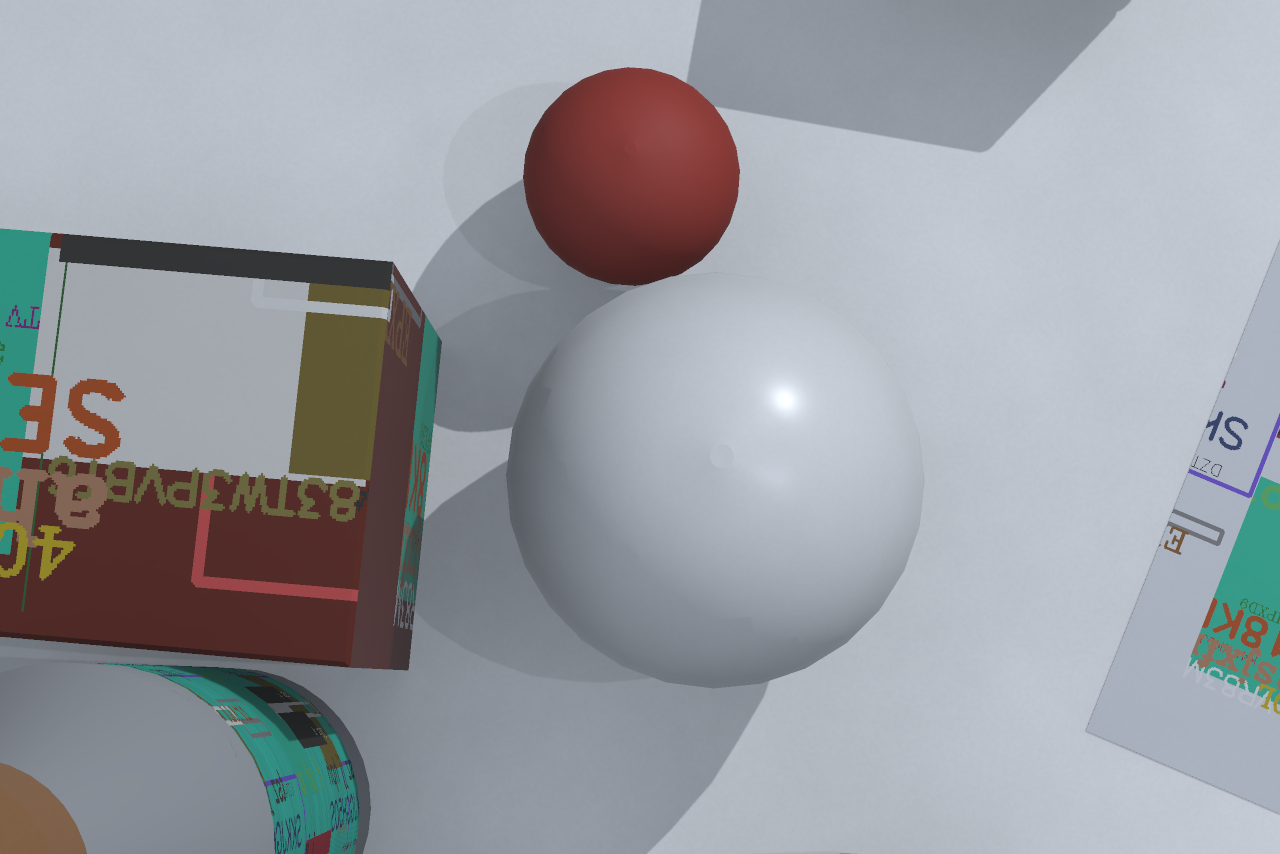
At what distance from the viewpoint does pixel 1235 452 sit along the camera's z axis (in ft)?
1.232

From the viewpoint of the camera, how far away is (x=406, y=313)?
1.071ft

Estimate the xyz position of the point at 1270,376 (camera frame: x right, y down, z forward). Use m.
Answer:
(0.121, -0.010, 0.377)

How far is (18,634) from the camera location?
0.980 ft

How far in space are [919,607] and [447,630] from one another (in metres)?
0.089

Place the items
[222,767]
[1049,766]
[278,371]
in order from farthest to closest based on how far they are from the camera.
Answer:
[1049,766], [278,371], [222,767]

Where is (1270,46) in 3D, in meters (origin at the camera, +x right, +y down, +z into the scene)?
(0.124, -0.075, 0.386)

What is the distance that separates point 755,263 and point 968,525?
6.5 centimetres

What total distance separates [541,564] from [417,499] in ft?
0.151

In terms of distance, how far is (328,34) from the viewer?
15.25 inches

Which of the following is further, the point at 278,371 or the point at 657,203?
the point at 657,203

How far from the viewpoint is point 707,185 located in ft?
1.144

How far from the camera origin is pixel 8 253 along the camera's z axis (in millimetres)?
306

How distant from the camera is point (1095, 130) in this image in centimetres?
38.4

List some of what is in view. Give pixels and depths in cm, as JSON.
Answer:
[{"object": "ball", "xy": [715, 480], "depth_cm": 30.4}]

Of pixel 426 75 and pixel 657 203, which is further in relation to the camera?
pixel 426 75

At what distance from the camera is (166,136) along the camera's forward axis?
385 mm

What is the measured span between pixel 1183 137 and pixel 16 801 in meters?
0.262
